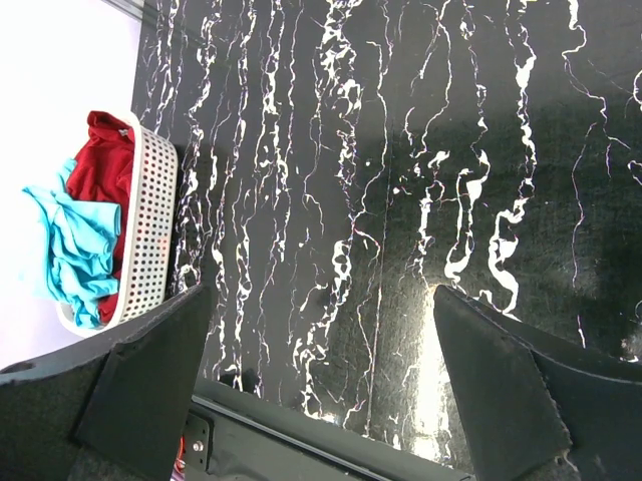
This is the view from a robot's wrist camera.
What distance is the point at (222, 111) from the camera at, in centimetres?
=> The point at (222, 111) sits about 60.0 cm away.
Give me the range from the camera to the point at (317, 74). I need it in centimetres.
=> The camera is 49.1 cm from the point at (317, 74).
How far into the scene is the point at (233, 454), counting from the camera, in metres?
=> Around 0.507 m.
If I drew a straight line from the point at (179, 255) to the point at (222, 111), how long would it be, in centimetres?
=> roughly 23.5 cm
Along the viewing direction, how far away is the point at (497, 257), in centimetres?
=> Estimated at 34.3 cm.
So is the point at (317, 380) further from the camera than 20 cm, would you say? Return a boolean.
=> true
